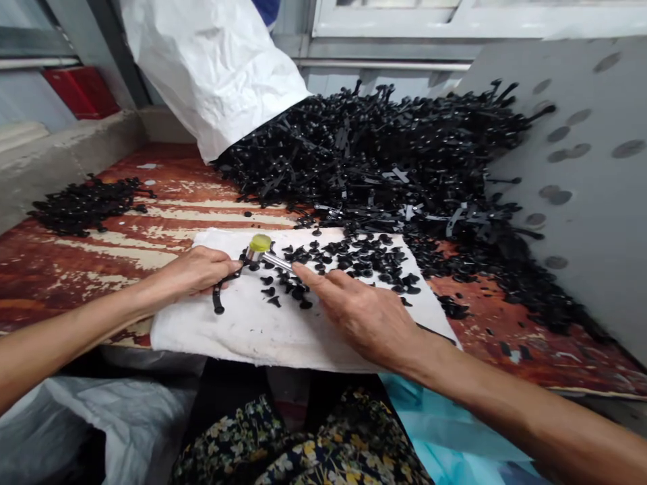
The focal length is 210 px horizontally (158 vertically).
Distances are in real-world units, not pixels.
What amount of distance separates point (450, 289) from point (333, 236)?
193 mm

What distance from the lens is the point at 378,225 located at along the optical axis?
16.21 inches

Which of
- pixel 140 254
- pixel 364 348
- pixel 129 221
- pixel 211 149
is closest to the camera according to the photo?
pixel 364 348

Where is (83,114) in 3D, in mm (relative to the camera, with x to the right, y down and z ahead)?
(-668, -485, 437)

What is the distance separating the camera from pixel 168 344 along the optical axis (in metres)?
0.193

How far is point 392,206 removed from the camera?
1.360 feet

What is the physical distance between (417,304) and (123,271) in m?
0.420

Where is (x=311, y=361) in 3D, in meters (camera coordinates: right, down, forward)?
(-0.015, 0.171, 0.229)

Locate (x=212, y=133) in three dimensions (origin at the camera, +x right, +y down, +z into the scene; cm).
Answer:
(-21.4, -28.4, 36.9)

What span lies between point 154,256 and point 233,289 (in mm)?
169

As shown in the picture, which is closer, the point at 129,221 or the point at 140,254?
the point at 140,254

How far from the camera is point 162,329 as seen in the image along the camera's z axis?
201mm

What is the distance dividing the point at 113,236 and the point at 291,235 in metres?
0.328

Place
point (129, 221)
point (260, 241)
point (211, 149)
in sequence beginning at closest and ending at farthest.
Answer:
point (260, 241), point (129, 221), point (211, 149)

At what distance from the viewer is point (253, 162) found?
44.7 centimetres

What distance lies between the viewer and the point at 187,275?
0.167 metres

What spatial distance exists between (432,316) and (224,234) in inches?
13.02

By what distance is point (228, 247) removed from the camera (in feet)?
1.027

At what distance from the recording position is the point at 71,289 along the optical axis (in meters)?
0.216

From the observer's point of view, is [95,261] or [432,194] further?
[432,194]

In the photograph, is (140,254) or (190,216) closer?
(140,254)

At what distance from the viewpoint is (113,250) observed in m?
0.277

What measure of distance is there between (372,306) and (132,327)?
0.280 meters
